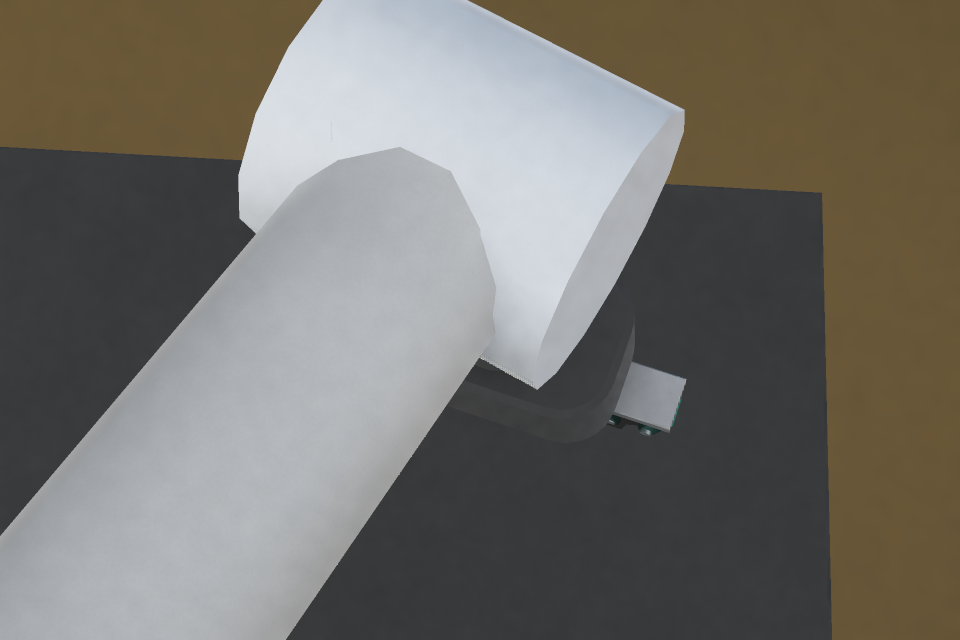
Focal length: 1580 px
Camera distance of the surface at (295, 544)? 0.346 meters or so.
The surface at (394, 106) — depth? Close to 0.397 meters.
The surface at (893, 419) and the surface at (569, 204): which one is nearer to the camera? The surface at (569, 204), it seems.
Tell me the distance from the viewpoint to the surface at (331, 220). That's 0.383 meters.
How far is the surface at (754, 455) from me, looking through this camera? 0.738 meters, roughly.
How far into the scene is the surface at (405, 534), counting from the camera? The camera is 0.723 meters from the surface at (405, 534).
